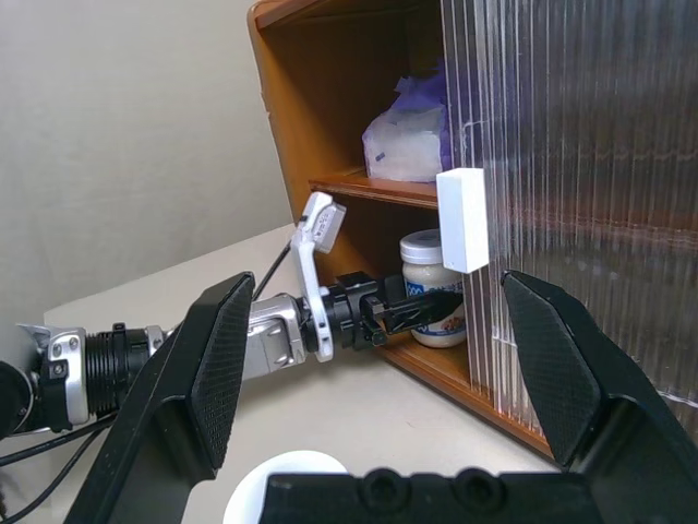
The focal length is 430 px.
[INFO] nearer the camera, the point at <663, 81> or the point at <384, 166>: The point at <663, 81>.
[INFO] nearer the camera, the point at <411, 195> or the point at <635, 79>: The point at <635, 79>.
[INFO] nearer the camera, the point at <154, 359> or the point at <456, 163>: The point at <154, 359>.
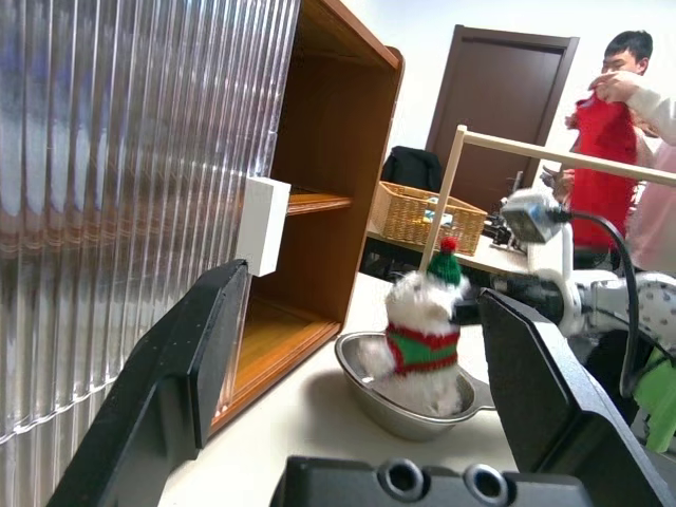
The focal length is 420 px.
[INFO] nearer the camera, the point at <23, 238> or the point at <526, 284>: The point at <23, 238>.
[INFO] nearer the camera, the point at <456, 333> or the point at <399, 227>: The point at <456, 333>.
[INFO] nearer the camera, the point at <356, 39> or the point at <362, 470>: The point at <362, 470>.
